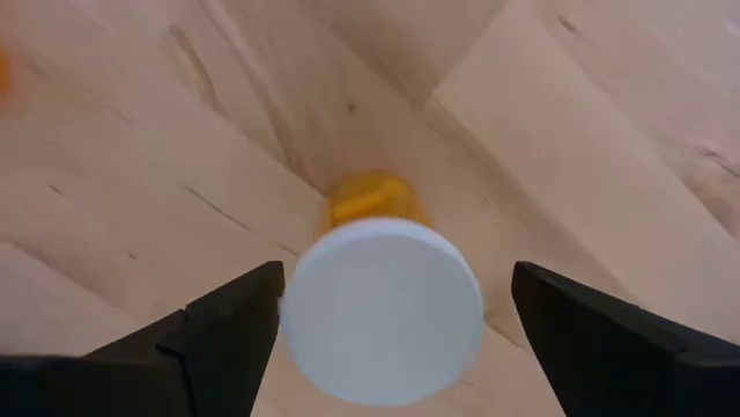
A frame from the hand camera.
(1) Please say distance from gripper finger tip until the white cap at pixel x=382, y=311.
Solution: Roughly 33 millimetres.
